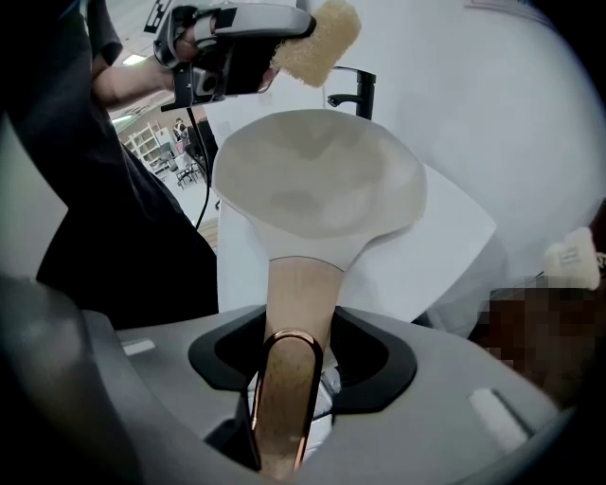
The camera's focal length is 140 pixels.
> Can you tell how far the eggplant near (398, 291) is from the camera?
There isn't an eggplant in this view.
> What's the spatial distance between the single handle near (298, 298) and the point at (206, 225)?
201.2 cm
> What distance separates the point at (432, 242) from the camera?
12.1 cm
